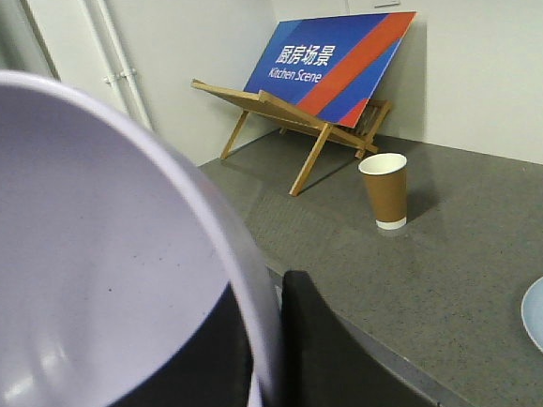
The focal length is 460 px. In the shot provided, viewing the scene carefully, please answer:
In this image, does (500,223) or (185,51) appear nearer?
(500,223)

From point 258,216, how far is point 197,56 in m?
0.61

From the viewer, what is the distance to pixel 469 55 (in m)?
1.04

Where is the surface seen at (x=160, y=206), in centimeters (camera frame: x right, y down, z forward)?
(-3.6, 0.1, 15.0)

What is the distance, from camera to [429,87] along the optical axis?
46.06 inches

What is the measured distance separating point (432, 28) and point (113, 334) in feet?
3.64

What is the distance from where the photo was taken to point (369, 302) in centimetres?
76.4

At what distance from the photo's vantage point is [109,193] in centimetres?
15.5

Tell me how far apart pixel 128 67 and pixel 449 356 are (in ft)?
3.63

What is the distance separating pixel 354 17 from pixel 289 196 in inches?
20.13

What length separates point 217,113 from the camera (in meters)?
1.52

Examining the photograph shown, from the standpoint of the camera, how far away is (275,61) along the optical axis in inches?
57.18

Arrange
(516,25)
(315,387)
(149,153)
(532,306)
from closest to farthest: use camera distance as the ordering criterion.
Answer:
(315,387) → (149,153) → (532,306) → (516,25)

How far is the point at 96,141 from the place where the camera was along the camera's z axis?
0.453ft

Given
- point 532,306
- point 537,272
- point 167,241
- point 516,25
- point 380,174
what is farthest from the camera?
point 516,25

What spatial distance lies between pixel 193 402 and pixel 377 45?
3.771ft

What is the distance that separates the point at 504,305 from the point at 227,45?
1.13 metres

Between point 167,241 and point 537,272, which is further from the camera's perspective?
point 537,272

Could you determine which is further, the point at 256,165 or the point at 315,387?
the point at 256,165

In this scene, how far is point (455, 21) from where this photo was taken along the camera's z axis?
102.8 centimetres

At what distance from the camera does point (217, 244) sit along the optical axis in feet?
0.30

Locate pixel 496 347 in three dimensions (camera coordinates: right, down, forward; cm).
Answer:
(30.0, 19.2, 63.0)

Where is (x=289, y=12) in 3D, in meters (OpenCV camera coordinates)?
(0.057, -0.614, 1.474)
